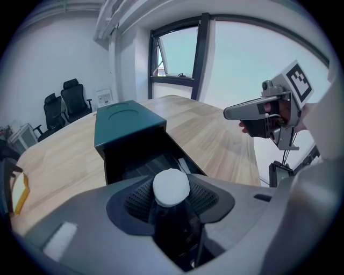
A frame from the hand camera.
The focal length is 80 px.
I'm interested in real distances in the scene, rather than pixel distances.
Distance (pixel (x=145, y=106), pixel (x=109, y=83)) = 211.6cm
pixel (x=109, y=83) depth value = 154.1cm
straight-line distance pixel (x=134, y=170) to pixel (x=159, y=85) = 151.2cm
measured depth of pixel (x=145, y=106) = 46.9cm
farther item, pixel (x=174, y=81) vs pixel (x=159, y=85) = Pixel (x=159, y=85)
